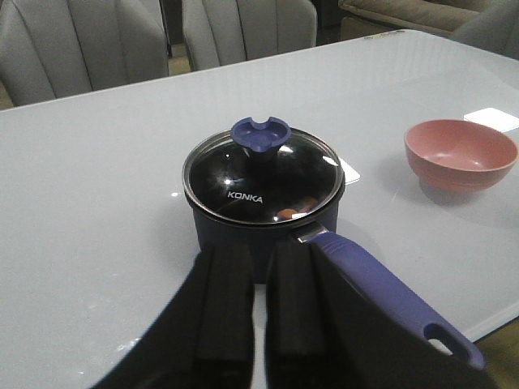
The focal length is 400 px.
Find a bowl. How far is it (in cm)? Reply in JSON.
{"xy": [458, 156], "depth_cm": 56.7}
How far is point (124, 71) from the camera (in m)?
1.29
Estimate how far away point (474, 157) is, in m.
0.55
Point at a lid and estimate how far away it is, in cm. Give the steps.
Pixel: (256, 173)
Edges: (183, 171), (342, 171)
Span in the image = 342 − 183 = 159 px
Real span ≈ 16.8 cm
Distance from the camera = focal length × real span / span in the image = 400 × 16.8 / 159 = 42.3 cm
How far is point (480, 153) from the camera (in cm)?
54.8
